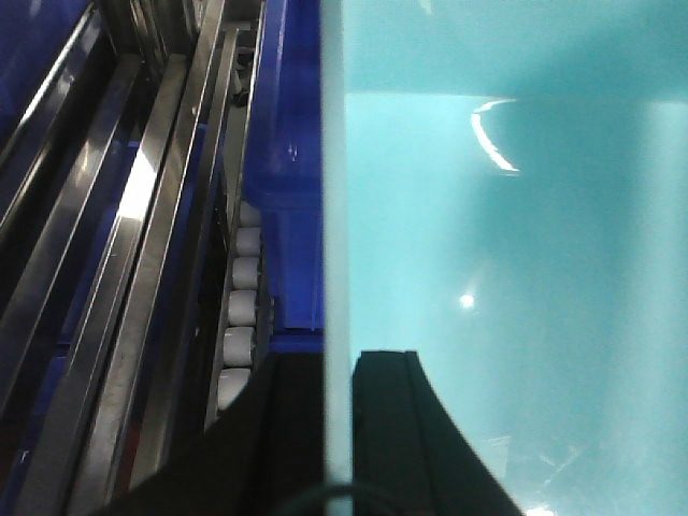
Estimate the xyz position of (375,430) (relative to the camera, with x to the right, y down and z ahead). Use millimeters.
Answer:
(7, 30, 83)

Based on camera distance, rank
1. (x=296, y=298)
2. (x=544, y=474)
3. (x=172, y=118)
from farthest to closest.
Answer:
(x=172, y=118)
(x=296, y=298)
(x=544, y=474)

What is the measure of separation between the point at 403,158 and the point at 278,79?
0.578 ft

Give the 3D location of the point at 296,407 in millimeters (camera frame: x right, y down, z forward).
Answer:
(-5, 30, 91)

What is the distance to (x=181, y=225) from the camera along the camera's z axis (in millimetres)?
503

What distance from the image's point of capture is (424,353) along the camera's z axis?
20.9cm

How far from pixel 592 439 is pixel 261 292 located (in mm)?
325

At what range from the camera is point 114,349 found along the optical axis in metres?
0.409

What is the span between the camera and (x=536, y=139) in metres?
0.222

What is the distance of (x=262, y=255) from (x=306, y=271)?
10.9cm

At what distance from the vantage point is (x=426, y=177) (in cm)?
22.4

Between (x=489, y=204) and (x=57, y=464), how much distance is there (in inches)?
12.67

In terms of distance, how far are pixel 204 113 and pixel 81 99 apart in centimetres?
13.5

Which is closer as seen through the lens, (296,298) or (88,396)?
(88,396)

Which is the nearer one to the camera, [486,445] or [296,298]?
[486,445]

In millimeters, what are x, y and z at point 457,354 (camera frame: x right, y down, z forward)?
(50, 47, 208)

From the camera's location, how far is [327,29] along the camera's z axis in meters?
0.135

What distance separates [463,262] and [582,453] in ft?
0.271

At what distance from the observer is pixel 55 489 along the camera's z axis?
1.126ft

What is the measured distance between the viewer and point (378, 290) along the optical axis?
21.8 cm

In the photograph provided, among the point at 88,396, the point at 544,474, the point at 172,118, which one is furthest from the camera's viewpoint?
the point at 172,118

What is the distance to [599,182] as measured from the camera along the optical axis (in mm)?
215

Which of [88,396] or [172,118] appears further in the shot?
[172,118]
